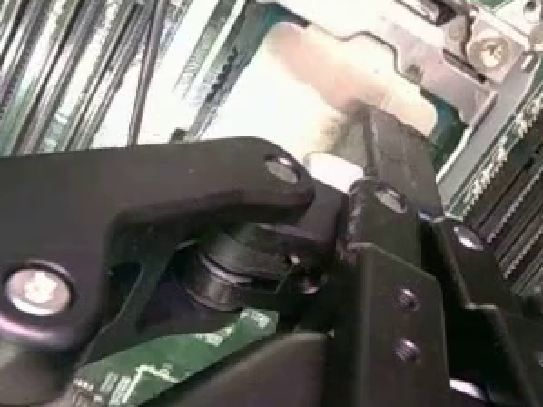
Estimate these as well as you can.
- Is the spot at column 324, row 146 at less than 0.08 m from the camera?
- No.
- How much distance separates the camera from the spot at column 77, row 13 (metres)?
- Approx. 0.159 m.
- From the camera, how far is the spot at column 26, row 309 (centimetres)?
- Approx. 6.8 cm.
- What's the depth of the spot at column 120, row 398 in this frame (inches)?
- Approx. 8.2 in.
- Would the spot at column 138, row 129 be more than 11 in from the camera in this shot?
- No.
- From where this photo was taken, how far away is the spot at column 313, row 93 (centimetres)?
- Approx. 15.9 cm.
